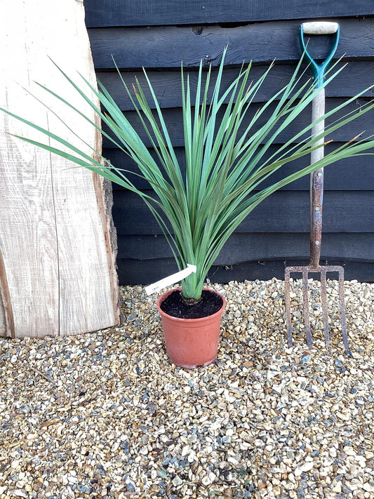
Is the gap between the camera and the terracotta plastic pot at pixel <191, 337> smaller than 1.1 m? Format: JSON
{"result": false}
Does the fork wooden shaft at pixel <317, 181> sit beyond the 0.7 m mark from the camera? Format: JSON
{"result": true}
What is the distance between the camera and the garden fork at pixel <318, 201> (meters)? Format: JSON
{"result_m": 1.59}
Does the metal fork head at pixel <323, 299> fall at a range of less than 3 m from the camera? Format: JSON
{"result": true}
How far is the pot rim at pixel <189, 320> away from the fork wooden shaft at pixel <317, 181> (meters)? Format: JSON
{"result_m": 0.58}
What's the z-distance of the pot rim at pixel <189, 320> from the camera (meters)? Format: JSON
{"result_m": 1.43}
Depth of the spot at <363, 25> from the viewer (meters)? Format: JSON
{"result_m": 1.64}
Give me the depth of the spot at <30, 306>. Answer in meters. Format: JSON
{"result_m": 1.65}
